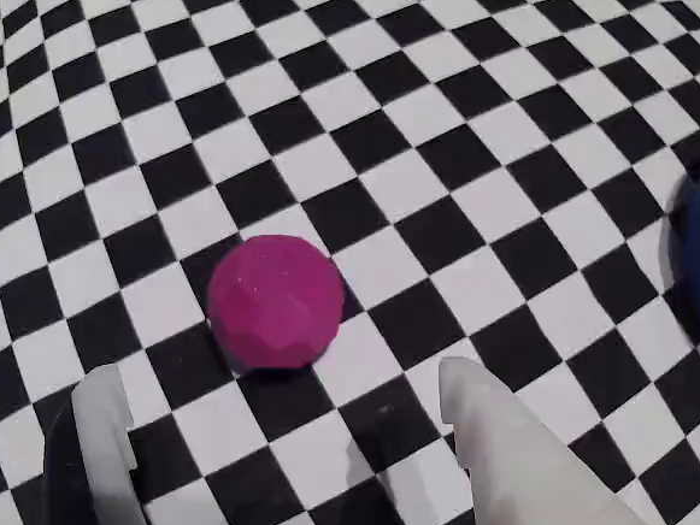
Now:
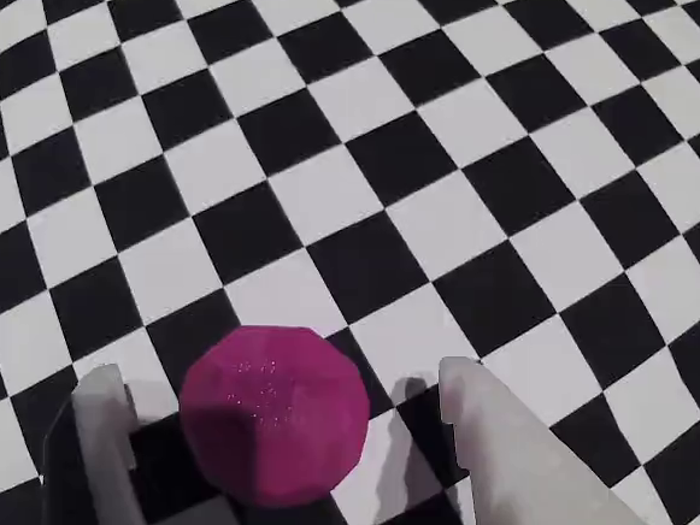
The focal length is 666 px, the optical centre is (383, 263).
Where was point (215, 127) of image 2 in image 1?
[231, 123]
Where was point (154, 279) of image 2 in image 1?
[186, 228]
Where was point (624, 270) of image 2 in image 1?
[541, 214]
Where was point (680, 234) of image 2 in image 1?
[588, 190]
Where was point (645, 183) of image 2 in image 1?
[559, 154]
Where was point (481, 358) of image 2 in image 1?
[429, 275]
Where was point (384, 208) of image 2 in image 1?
[358, 176]
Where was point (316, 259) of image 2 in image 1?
[307, 211]
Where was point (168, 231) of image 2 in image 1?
[196, 195]
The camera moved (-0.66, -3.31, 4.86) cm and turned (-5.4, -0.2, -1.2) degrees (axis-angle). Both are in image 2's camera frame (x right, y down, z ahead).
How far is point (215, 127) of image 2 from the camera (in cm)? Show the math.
Same point in image 1: (231, 123)
Lens distortion: too large to triangulate
Estimated depth ≈ 15.6 cm
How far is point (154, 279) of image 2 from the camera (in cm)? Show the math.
Same point in image 1: (186, 228)
Lens distortion: too large to triangulate
Estimated depth ≈ 14.1 cm
